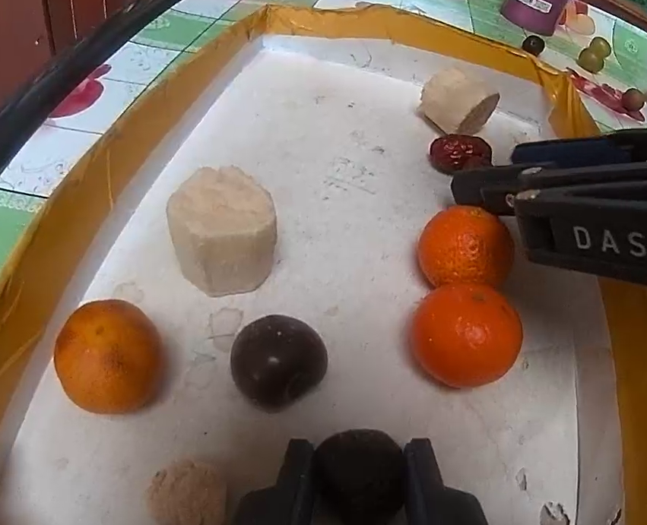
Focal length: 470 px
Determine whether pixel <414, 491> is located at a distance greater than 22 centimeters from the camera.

no

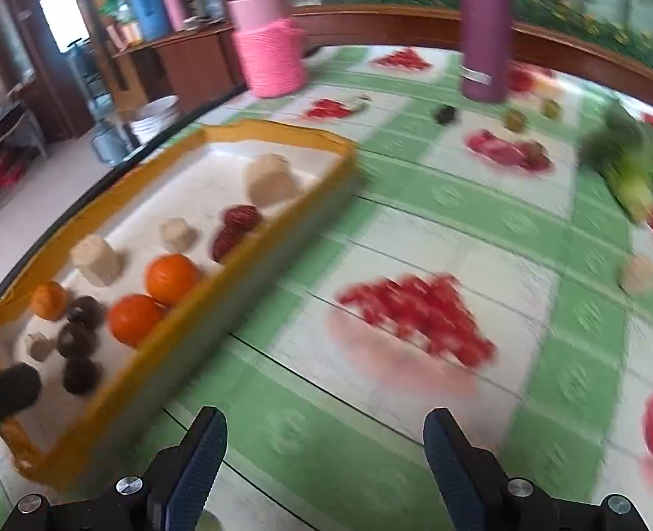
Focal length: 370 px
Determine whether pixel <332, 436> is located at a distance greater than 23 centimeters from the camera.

no

